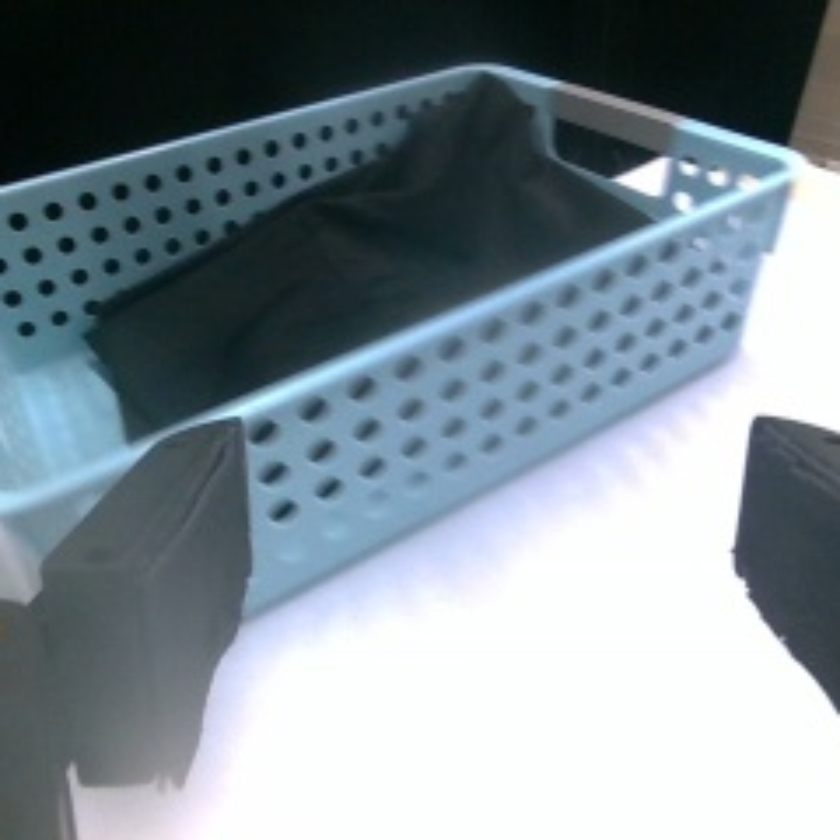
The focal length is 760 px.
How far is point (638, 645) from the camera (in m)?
0.226
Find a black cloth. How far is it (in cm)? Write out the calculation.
Position in the image: (467, 211)
Edges: (97, 351), (547, 158)
Span in the image = sqrt((547 - 97)^2 + (351 - 158)^2) = 490 px
Physical span ≈ 23.5 cm
Depth = focal length * physical span / span in the image = 760 * 23.5 / 490 = 36.4 cm
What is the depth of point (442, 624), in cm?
23.8
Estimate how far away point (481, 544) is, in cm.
26.1
